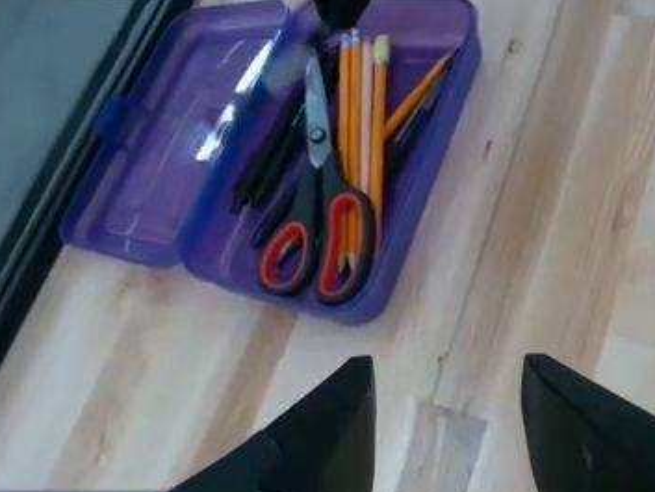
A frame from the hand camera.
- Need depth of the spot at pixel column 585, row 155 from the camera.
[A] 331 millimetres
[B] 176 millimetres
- A
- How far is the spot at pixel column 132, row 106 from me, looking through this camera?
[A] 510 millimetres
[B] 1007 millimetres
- A
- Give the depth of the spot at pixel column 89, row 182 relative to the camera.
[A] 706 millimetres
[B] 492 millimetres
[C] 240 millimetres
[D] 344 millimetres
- B
